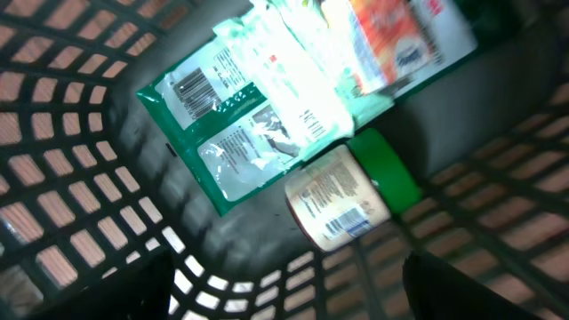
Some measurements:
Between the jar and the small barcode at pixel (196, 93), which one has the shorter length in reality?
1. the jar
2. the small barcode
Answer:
2
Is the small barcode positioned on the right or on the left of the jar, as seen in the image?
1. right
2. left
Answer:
2
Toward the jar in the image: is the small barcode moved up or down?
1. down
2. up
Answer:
1
